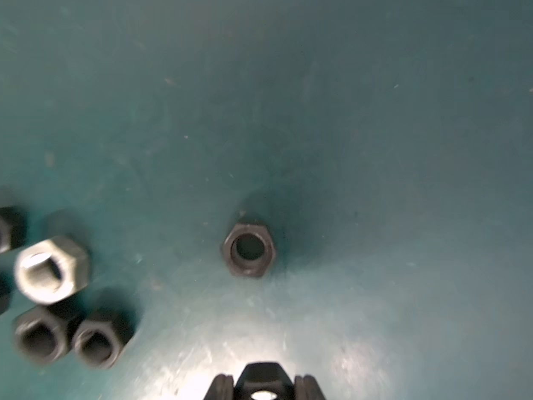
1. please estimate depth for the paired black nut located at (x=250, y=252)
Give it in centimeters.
about 12.4 centimeters
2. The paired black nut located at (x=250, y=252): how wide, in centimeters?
about 2.2 centimeters
